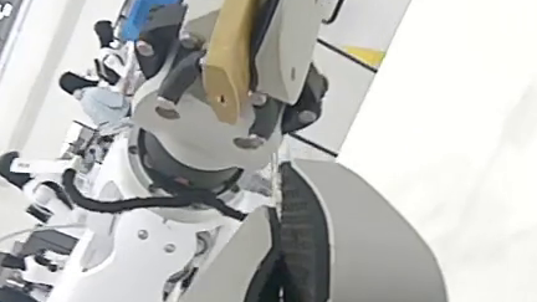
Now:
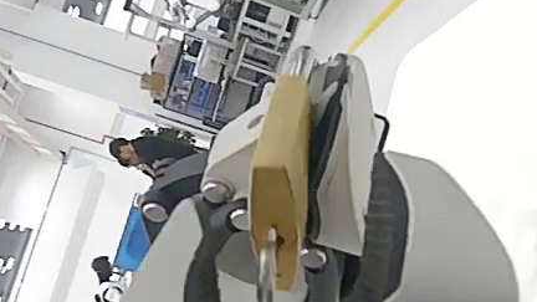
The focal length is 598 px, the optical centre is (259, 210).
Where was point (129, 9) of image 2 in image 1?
out of view
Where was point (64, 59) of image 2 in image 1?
out of view
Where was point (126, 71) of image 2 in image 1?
out of view
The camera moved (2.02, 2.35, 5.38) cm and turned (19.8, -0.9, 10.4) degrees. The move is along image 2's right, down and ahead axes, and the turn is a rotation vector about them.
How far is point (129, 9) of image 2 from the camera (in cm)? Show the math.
Match in image 1: out of view, so can't triangulate
Depth ≈ 660.1 cm
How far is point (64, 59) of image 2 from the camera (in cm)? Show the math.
Match in image 1: out of view, so can't triangulate
Depth ≈ 563.8 cm
